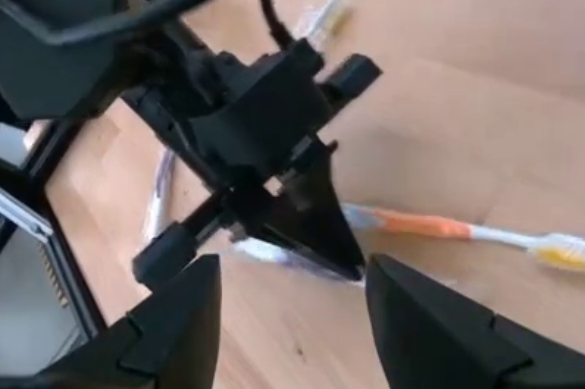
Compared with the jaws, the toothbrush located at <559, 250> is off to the right.
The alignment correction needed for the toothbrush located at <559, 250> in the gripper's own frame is 13.4 cm right and 4.8 cm down.
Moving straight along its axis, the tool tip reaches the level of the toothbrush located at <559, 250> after 10.6 cm.
